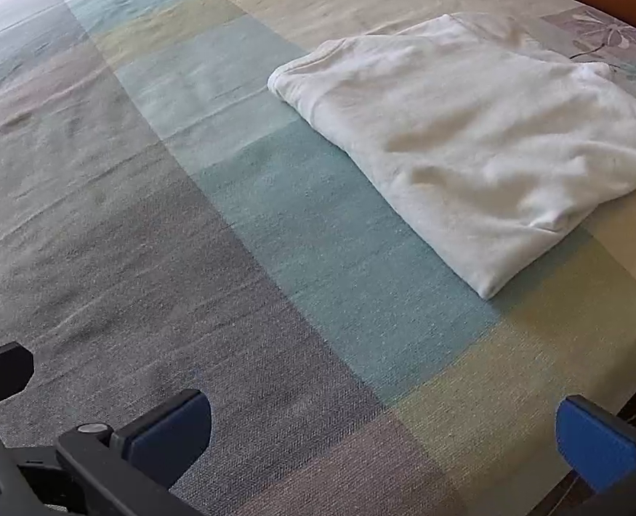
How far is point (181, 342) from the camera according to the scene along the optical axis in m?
0.313

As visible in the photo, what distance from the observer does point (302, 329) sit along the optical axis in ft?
1.013

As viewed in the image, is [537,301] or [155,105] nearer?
[537,301]

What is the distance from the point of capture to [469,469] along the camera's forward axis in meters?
0.247

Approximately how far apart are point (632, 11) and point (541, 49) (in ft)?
0.682

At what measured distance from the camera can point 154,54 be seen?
0.558 m

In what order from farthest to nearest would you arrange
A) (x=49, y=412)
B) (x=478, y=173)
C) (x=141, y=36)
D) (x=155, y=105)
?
(x=141, y=36)
(x=155, y=105)
(x=478, y=173)
(x=49, y=412)

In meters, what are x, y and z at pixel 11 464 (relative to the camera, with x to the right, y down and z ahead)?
(-0.051, 0.033, 0.074)

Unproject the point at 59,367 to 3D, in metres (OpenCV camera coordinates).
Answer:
(-0.164, 0.067, 0.310)

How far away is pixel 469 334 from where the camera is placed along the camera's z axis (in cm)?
29.0

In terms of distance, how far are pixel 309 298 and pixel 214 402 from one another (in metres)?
0.083

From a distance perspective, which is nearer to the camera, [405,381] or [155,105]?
[405,381]

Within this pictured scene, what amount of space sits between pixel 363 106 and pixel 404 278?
138 mm

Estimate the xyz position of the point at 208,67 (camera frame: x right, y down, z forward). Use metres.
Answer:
(-0.114, -0.192, 0.521)

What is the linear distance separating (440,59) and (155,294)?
28.4cm

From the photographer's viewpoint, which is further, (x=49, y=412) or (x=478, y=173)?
(x=478, y=173)

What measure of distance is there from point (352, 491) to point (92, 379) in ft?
0.550

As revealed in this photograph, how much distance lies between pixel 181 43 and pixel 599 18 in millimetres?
478

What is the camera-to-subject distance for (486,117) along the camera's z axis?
0.366 m

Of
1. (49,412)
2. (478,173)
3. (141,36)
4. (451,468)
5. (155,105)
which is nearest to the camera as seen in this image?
(451,468)

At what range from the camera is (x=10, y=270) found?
370 mm

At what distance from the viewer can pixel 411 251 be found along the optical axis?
332 mm

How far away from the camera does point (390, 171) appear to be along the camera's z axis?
0.339m
